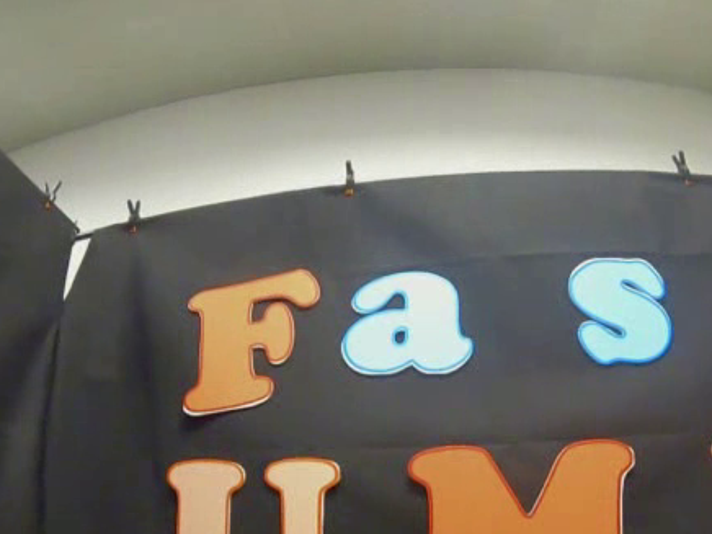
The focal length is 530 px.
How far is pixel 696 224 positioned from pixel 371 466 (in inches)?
31.30

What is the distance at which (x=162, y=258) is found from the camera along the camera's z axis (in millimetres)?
1101

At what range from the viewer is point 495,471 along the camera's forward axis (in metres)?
0.675

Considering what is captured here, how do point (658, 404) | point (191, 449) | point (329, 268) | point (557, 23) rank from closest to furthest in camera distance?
1. point (658, 404)
2. point (191, 449)
3. point (329, 268)
4. point (557, 23)

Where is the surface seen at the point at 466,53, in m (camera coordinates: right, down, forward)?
(0.470, -1.089, 2.083)

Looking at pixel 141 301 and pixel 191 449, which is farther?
pixel 141 301

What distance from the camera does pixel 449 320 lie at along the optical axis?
2.770ft

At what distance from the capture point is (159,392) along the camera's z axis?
0.893m

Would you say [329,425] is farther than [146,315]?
No

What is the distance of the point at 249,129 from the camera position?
214.3 cm

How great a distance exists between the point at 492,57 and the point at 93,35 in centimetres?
166.2

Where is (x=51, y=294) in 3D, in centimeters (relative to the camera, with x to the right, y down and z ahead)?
(-66.9, 3.3, 102.3)

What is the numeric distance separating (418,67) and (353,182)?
54.98 inches

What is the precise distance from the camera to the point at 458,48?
2.062 metres

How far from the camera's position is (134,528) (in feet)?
2.416

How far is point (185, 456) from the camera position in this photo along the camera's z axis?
2.632ft

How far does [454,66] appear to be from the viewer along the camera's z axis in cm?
217.3

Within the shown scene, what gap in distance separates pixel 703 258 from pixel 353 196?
2.287ft

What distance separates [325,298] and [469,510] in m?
0.479

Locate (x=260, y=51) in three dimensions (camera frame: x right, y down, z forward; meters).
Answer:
(-0.392, -1.109, 2.114)

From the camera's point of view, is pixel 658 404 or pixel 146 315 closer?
pixel 658 404

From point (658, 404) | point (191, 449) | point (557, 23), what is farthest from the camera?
point (557, 23)

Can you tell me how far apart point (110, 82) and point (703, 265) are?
8.003 ft
